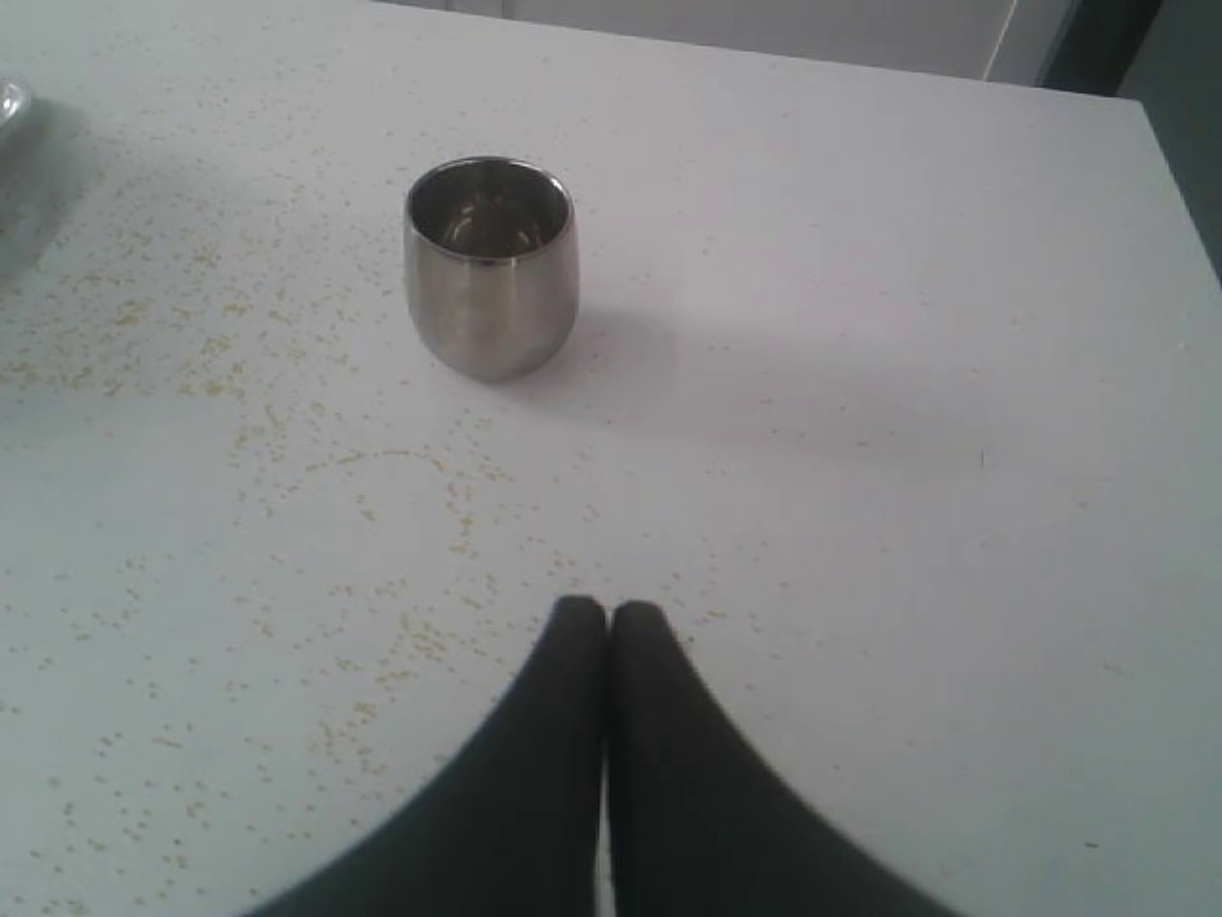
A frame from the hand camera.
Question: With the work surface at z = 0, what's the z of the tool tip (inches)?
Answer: 8.0

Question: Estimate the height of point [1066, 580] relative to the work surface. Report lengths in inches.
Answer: 0.0

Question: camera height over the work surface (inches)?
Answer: 12.4

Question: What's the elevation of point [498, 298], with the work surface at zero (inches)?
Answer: 2.3

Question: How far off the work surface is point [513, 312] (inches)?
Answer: 2.0

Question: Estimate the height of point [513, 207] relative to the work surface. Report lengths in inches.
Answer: 2.3

